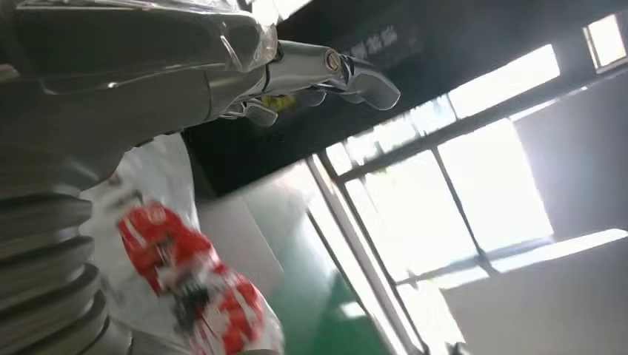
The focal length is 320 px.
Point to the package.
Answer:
(186, 281)

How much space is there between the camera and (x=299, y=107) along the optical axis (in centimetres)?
34.3
